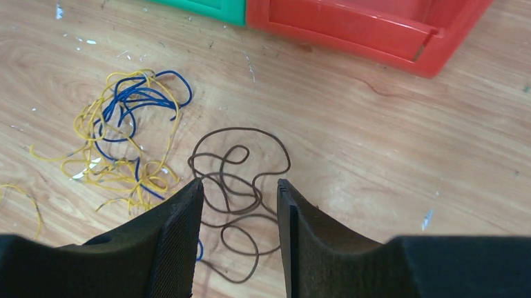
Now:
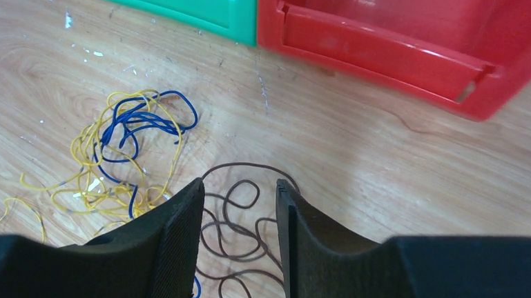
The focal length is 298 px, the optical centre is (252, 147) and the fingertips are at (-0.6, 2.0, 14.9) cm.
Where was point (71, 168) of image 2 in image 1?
[67, 152]
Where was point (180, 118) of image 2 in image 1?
[174, 96]
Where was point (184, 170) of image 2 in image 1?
[181, 144]
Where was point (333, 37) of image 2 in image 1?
[312, 13]
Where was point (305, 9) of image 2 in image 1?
out of view
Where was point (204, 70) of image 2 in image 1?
[195, 52]
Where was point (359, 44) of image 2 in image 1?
[334, 18]
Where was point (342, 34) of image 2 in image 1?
[320, 9]
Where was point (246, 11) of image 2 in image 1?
out of view
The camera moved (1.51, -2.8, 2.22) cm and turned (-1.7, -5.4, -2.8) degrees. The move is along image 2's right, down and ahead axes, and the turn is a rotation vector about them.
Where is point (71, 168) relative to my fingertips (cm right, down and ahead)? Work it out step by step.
Match in image 1: (67, 152)
Lens distortion: small
With the camera's turn undone = (67, 152) rotated by (1.7, 5.4, 2.8) degrees = (104, 135)
Disparity in x = 104 - 71 = 33 px
Pixels from centre = 104 - 252 = -148 px
Depth = (focal length × move right - pixels from centre × move ahead) / disparity = (298 × 1.51 - (-148) × 2.22) / 33 = (449.98 - (-328.56)) / 33 = 778.54 / 33 = 23.6 cm
Right of the camera ≈ -14.5 cm
Down from the camera ≈ 1.7 cm
From the fingertips = (right, down, depth) - fingertips = (-14.5, 1.7, 23.6) - (-0.6, 2.0, 14.9) = (-13.9, -0.3, 8.7) cm
Between the fingers? no
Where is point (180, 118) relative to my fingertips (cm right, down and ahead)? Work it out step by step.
Match in image 1: (174, 96)
Lens distortion: small
With the camera's turn undone = (174, 96) rotated by (1.7, 5.4, 2.8) degrees = (206, 85)
Disparity in y = 85 - 118 = -33 px
Pixels from centre = 85 - 147 = -62 px
Depth = (focal length × move down - pixels from centre × move ahead) / disparity = (298 × (-2.8) - (-62) × 2.22) / (-33) = (-834.4 - (-137.64)) / (-33) = -696.76 / (-33) = 21.1 cm
Right of the camera = (x - centre x) × depth / focal length = (180 - 252) × 21.1 / 298 = -5.1 cm
Down from the camera = (y - centre y) × depth / focal length = (118 - 147) × 21.1 / 298 = -2.1 cm
From the fingertips = (right, down, depth) - fingertips = (-5.1, -2.1, 21.1) - (-0.6, 2.0, 14.9) = (-4.5, -4.1, 6.2) cm
Between the fingers? no
